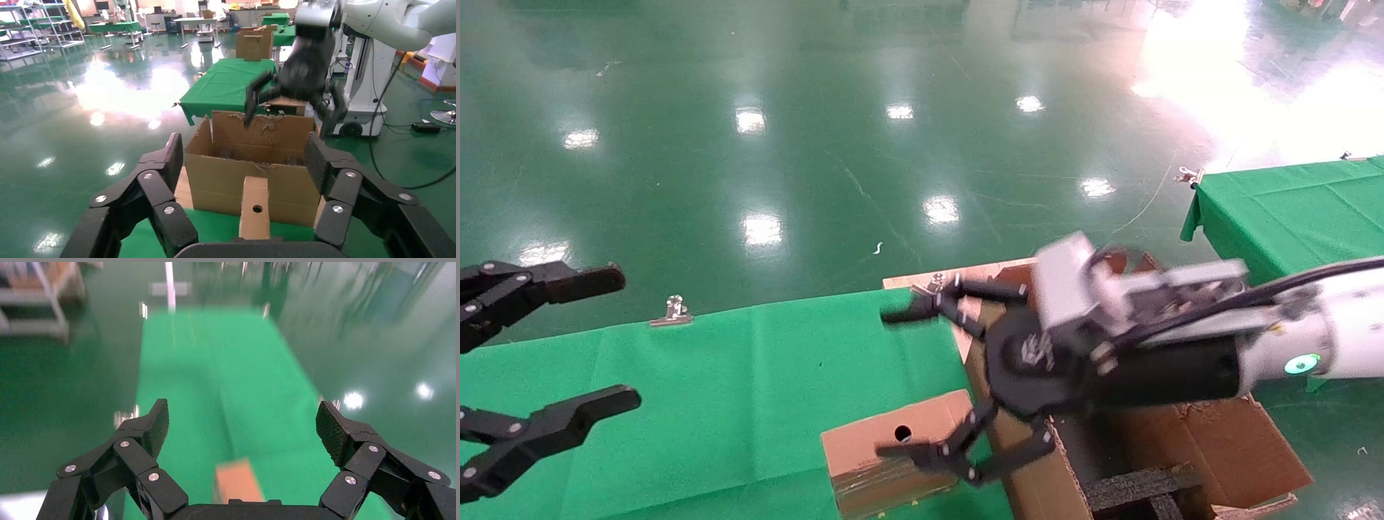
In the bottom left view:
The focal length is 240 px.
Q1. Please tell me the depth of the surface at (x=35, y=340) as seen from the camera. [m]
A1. approximately 2.085m

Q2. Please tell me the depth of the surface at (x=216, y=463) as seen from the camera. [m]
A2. approximately 0.638m

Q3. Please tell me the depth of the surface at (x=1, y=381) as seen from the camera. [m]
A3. approximately 1.741m

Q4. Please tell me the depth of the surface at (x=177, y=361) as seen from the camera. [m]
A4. approximately 0.937m

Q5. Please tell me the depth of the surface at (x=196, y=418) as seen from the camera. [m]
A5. approximately 0.743m

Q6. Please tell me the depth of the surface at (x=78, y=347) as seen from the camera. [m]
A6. approximately 2.065m

